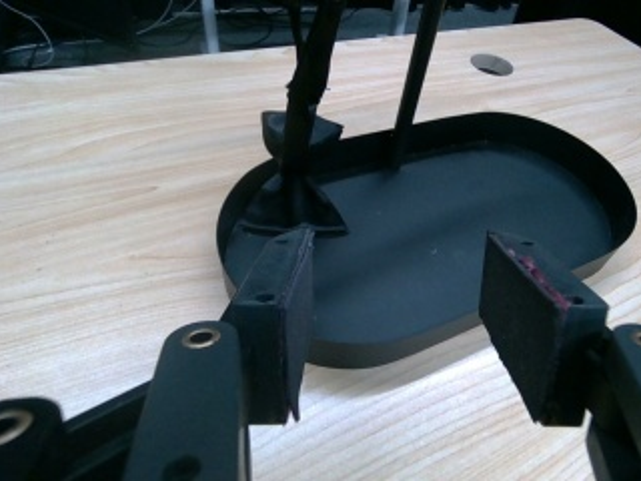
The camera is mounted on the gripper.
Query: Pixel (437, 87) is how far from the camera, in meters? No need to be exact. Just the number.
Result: 0.43
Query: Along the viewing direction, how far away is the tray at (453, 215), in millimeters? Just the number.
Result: 310
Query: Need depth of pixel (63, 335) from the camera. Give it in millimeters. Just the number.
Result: 236
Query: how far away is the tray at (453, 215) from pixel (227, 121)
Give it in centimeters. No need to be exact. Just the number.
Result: 20
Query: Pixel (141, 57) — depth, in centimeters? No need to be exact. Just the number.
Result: 160
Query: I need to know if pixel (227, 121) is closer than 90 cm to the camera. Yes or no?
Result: Yes
